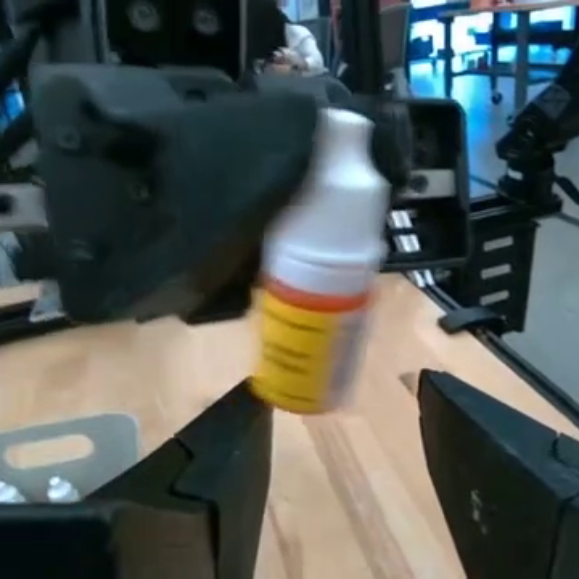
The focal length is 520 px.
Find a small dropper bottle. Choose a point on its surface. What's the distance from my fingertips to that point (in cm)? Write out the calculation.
Where the fingertips would meet: pixel (342, 386), depth ≈ 11.0 cm
Small dropper bottle: pixel (319, 275), depth ≈ 7.9 cm
Ahead = object depth − fingertip depth = 7.9 − 11.0 = -3.1 cm
Right of the fingertips ≈ -0.6 cm
Down from the fingertips ≈ -2.2 cm
Distance = √(ahead² + right² + down²) = √((-3.1)² + (-0.6)² + (-2.2)²) = 3.8 cm
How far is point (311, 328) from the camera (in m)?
0.08
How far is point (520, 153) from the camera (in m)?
0.70
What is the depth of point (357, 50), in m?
0.59
